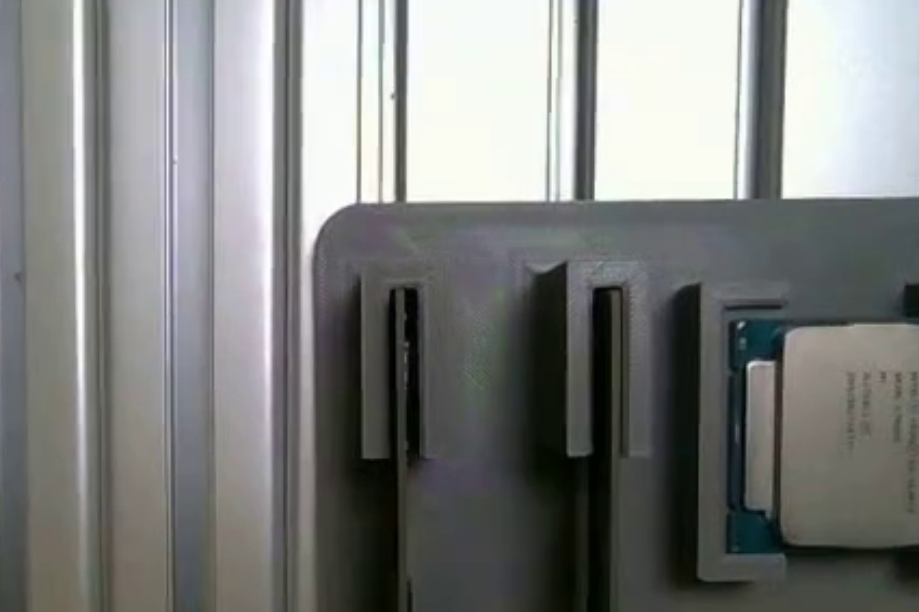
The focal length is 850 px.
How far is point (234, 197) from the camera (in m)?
0.18
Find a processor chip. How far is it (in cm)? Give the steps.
Position in the image: (878, 396)
Edges: (877, 325), (877, 548)
Size in the image = 548 - 325 = 223 px
Real size ≈ 4.2 cm
Depth = focal length × real size / size in the image = 850 × 4.2 / 223 = 16.0 cm
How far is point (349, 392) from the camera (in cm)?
17.7
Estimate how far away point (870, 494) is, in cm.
16.0
